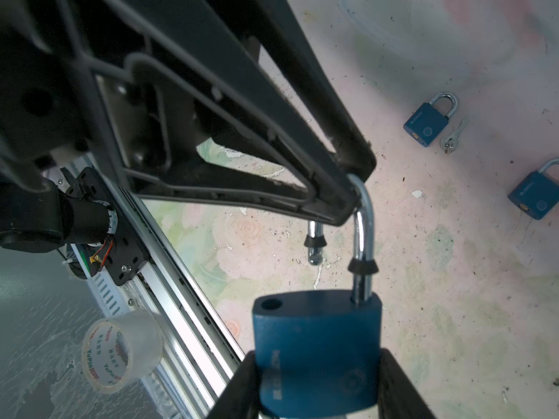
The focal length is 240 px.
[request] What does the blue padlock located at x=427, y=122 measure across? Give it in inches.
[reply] About 1.5 in.
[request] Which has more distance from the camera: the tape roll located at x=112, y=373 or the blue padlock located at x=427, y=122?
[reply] The tape roll.
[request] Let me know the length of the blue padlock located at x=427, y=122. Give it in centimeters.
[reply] About 6.9 cm.
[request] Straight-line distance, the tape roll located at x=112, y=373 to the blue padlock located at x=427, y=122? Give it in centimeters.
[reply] About 53.6 cm.
